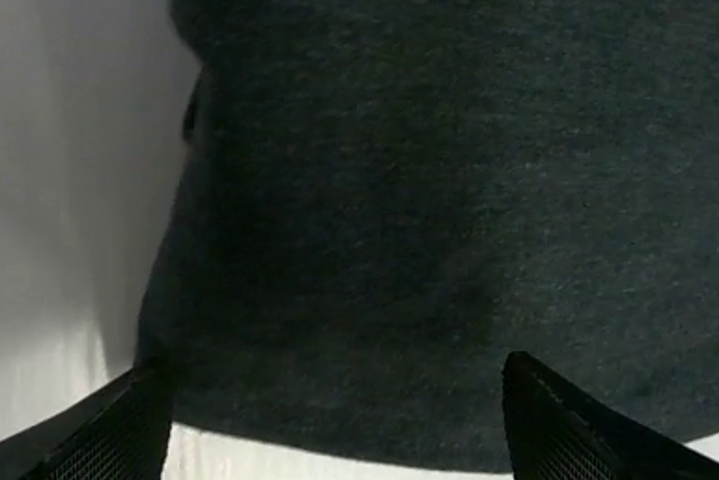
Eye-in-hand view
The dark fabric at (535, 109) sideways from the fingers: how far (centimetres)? Right 4.9 centimetres.
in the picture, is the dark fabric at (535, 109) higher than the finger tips Yes.
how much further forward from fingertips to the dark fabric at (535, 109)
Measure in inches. Around 2.4 inches.
